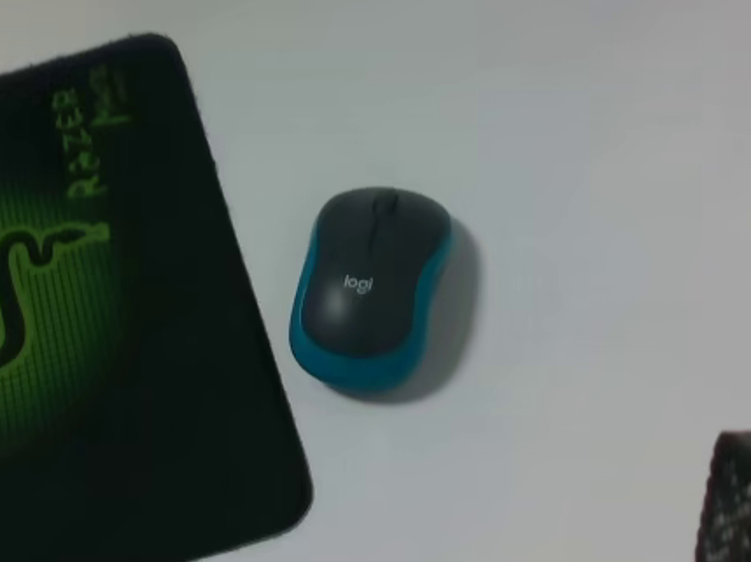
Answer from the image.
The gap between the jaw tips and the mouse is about 0.298 m.
